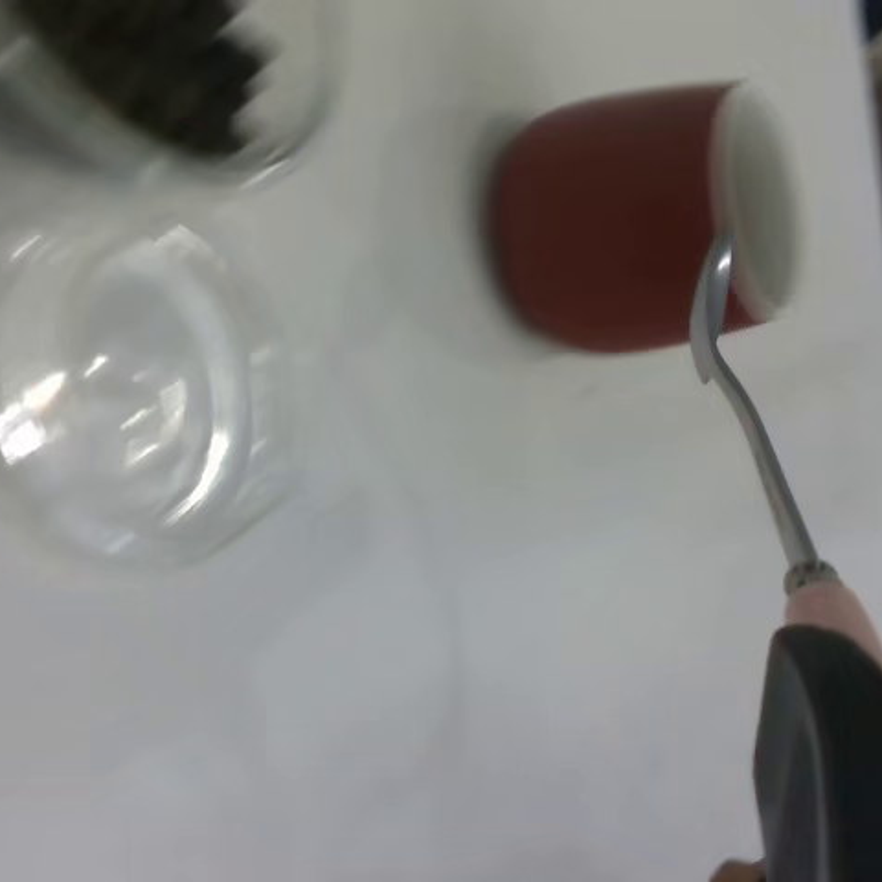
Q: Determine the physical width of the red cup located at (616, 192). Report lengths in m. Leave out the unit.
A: 0.110
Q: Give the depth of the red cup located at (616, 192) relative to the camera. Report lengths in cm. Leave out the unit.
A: 36.2
